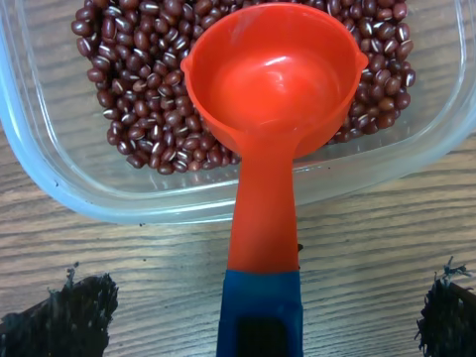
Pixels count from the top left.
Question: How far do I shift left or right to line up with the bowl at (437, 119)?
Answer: 5.4 centimetres to the right

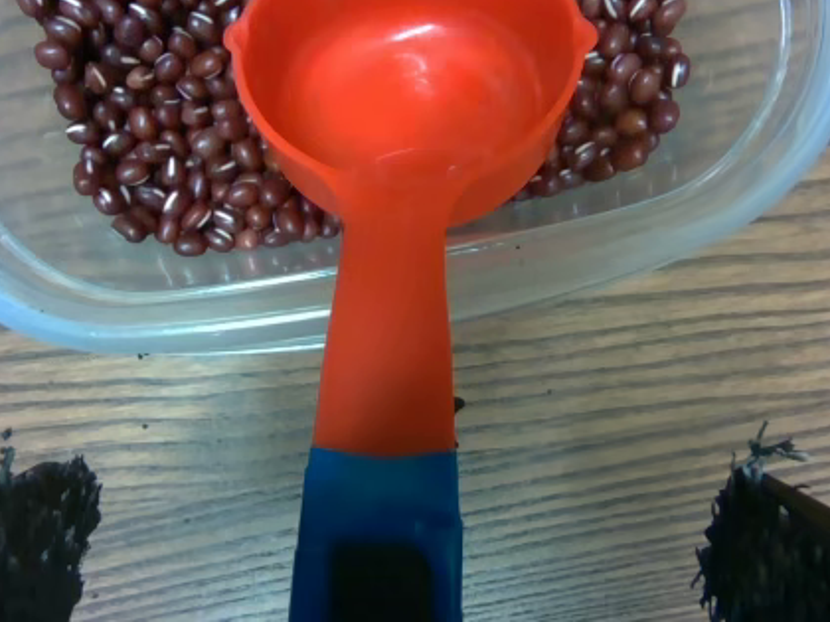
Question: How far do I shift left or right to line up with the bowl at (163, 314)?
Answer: 3.9 centimetres to the left

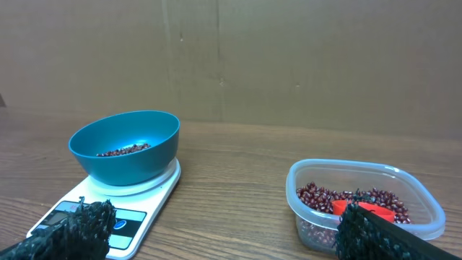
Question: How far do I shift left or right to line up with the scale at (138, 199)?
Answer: 13.4 centimetres to the left

